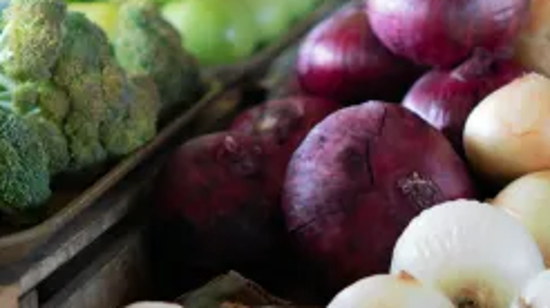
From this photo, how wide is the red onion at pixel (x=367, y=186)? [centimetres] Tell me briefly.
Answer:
9.0 cm wide.
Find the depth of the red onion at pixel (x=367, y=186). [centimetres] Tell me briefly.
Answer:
99.4 cm, roughly.
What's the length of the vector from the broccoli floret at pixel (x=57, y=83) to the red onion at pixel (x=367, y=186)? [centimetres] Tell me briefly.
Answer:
Approximately 16.5 cm.
